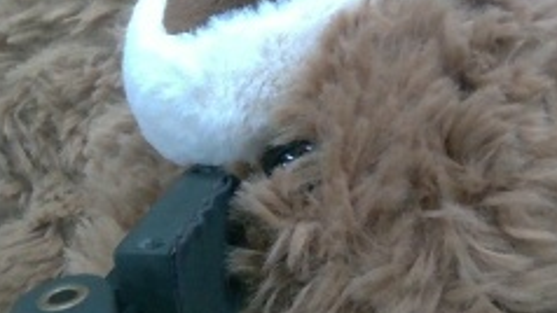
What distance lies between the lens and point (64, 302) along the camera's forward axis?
0.068 metres

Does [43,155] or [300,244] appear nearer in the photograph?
[300,244]

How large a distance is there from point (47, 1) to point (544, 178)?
13.3cm

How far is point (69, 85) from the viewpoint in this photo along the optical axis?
0.444 feet

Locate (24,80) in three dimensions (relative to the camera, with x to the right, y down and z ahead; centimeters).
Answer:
(-6.3, -1.9, 14.0)

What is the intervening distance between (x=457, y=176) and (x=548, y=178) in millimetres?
13

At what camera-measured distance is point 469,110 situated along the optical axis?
2.88 inches

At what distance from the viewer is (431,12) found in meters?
0.080

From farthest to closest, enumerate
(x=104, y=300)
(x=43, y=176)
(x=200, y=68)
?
1. (x=43, y=176)
2. (x=200, y=68)
3. (x=104, y=300)

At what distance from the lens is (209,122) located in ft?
0.284

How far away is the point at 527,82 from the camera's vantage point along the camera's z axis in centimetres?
7.3

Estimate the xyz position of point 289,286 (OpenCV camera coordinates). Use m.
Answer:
(0.002, 0.019, 0.077)

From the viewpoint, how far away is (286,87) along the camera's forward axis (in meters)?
0.083

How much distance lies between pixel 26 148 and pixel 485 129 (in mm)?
112

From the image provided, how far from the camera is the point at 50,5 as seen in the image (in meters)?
0.146

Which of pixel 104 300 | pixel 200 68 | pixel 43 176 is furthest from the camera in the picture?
pixel 43 176

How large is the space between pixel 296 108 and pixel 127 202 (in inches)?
1.59

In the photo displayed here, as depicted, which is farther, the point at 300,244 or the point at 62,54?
the point at 62,54

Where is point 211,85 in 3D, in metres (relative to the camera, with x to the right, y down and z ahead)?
(-0.010, -0.012, 0.086)

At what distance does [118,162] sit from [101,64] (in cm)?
4.0

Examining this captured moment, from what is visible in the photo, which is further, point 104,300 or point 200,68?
point 200,68

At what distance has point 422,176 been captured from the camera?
0.073m
